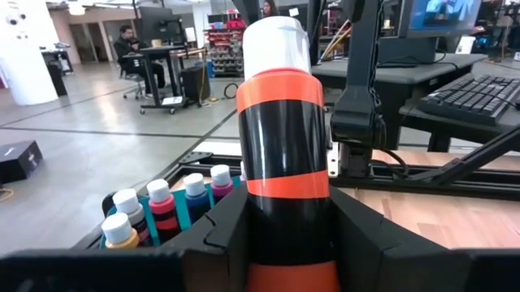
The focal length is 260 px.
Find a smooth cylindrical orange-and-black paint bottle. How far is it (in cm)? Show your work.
Pixel: (279, 93)
Opposite edges: (243, 157), (326, 153)
Apparent size = sqrt((326 - 243)**2 + (157 - 153)**2) = 83 px
Physical size ~ 2.9 cm
Distance from the camera = focal length * physical size / apparent size = 260 * 2.9 / 83 = 9.1 cm
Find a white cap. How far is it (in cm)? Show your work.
Pixel: (116, 227)
Opposite edges: (111, 215), (122, 241)
Apparent size = sqrt((122 - 111)**2 + (241 - 215)**2) = 28 px
Physical size ~ 3.2 cm
Distance from the camera = focal length * physical size / apparent size = 260 * 3.2 / 28 = 29.7 cm
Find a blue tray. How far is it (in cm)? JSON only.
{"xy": [181, 208], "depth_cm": 40.7}
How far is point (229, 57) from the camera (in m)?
5.437
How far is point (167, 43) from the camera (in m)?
3.756
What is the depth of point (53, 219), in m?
1.824
